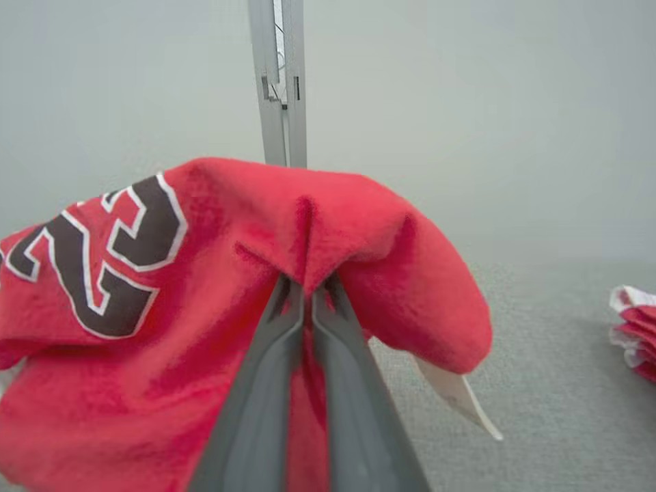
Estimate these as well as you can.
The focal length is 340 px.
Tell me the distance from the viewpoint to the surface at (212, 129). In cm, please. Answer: 59
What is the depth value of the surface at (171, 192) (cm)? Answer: 12
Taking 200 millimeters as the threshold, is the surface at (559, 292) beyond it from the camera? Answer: yes
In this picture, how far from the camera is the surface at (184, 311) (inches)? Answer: 6
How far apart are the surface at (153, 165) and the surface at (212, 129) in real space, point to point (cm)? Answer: 15
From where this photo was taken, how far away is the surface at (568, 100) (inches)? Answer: 20
